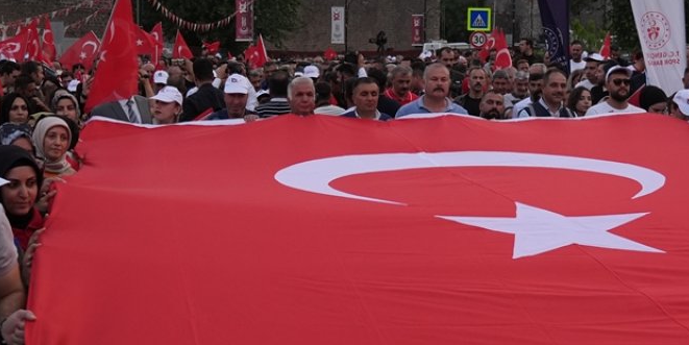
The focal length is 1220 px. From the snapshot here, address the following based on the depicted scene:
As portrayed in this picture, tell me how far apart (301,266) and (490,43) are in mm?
25055

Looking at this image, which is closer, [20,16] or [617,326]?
[617,326]

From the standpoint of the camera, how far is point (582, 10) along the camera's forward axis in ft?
223

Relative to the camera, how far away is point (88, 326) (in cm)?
430

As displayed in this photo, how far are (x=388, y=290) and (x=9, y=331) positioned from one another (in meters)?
1.40

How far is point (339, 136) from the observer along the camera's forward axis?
314 inches

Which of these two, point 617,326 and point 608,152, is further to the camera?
point 608,152

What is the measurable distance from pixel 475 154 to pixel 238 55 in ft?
141

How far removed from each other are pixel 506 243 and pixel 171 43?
160 ft

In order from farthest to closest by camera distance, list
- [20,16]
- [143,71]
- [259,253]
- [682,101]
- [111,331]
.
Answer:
[20,16], [143,71], [682,101], [259,253], [111,331]

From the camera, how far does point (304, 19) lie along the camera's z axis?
235ft

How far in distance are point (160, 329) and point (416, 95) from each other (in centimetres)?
1012

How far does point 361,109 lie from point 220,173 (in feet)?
9.21

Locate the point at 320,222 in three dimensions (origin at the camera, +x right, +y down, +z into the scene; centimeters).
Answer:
(-11, 23, 563)

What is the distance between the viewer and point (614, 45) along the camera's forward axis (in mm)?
52780

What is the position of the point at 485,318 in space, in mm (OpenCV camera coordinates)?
(514, 533, 4425)

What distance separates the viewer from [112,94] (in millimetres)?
11310

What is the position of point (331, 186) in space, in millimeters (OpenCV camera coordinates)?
(-66, 73, 6614)

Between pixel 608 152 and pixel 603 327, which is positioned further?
pixel 608 152

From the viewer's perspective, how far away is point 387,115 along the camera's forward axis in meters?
11.3

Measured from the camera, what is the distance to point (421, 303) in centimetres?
458

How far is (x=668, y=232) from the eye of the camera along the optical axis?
18.3ft

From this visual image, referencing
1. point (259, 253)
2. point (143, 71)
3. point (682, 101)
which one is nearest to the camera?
point (259, 253)
